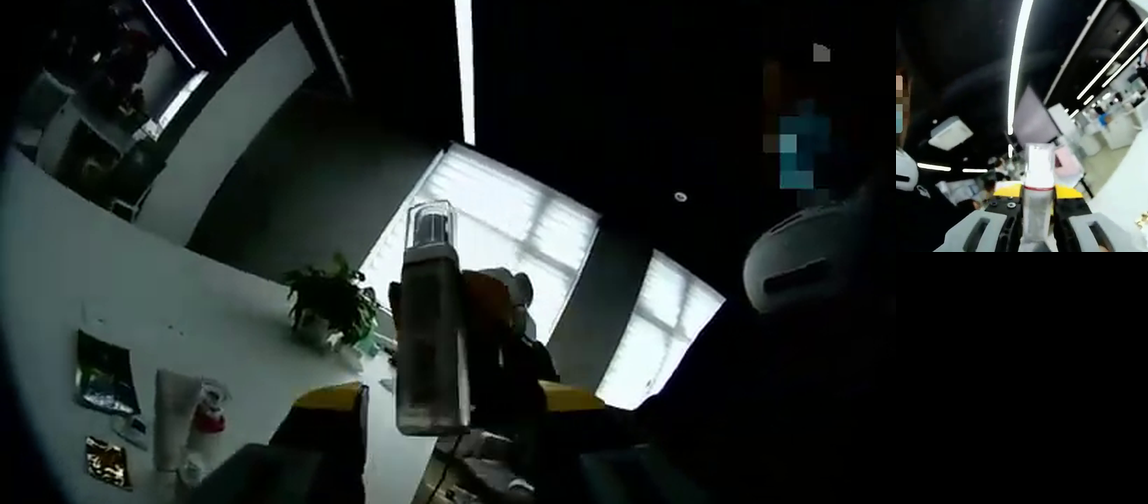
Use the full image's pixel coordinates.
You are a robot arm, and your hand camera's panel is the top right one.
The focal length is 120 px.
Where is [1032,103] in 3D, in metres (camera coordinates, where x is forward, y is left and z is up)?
(0.709, -0.063, 0.136)

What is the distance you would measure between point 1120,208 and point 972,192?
5.966 m

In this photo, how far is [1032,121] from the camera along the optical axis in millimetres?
770

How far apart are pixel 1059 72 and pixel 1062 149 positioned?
9.786 ft

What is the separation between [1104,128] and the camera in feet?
7.663

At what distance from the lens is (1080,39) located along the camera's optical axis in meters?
1.872

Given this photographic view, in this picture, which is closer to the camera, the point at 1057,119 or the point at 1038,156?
the point at 1038,156

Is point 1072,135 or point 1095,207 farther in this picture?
point 1072,135

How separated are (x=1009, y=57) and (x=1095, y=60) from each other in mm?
3145

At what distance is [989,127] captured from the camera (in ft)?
12.165

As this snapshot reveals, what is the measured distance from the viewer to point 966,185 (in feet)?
15.678

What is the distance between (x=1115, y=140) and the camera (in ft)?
6.995

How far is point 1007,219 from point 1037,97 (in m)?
0.635

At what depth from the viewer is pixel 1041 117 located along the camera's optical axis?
669 mm

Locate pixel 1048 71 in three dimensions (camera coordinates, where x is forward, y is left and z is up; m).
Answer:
(3.040, -0.711, 1.559)

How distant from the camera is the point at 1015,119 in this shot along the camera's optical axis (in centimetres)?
104.2

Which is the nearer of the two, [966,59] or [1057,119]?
[966,59]
